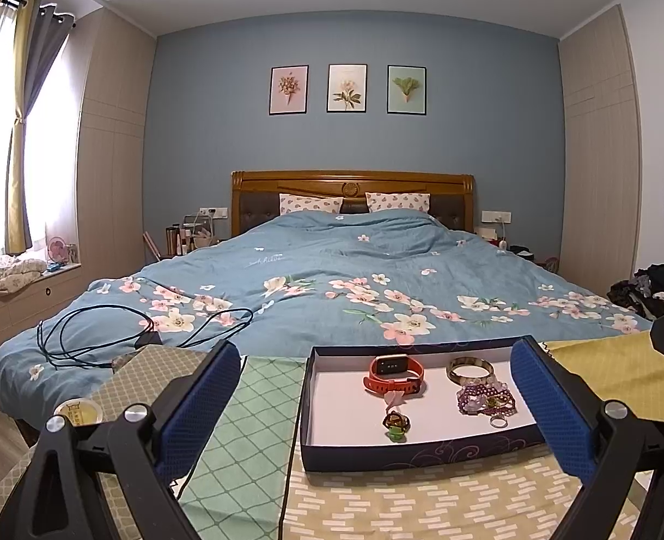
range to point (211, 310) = 0.91 m
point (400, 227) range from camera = 1.99 m
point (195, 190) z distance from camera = 2.54 m
